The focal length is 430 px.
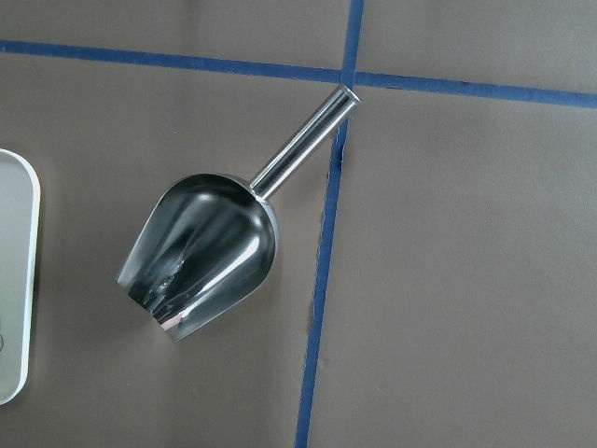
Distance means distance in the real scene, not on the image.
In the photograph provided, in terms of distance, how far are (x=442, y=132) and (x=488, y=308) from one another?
0.14 m

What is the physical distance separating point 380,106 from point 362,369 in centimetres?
21.0

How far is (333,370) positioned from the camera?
0.35 m

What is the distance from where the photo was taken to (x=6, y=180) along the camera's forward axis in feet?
1.19

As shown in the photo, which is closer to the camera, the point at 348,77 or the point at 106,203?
the point at 348,77

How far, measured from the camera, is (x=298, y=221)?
347mm

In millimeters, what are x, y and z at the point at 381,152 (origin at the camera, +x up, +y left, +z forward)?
(55, -64, 336)

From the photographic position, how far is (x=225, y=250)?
1.076 feet

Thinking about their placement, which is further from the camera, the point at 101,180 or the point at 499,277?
the point at 101,180

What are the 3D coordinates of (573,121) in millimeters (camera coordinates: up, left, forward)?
(75, -204, 321)

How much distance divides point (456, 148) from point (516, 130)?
0.149ft

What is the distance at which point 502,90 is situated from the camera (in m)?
0.32

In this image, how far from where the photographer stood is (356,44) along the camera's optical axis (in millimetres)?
332

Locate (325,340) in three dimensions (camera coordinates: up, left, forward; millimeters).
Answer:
(-96, -21, 352)

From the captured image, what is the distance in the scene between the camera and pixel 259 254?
325mm

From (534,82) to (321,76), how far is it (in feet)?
0.52

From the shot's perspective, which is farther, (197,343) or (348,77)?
(197,343)

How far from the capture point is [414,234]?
13.33 inches

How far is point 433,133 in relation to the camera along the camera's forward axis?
1.087 ft

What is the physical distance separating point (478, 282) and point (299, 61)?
0.22 m

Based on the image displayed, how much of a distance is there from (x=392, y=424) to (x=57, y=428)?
0.962ft
